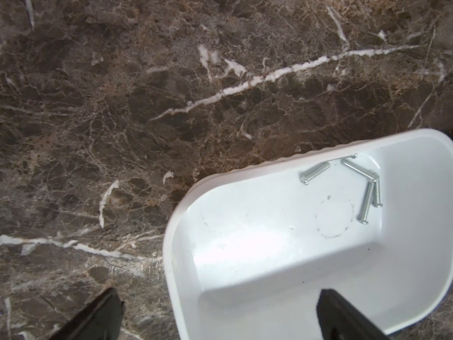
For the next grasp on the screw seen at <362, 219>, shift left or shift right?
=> right
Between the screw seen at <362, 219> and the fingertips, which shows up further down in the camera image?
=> the fingertips
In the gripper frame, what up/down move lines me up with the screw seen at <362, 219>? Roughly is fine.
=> down by 0.05 metres
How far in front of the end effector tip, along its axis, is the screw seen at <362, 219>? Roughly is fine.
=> approximately 0.13 metres
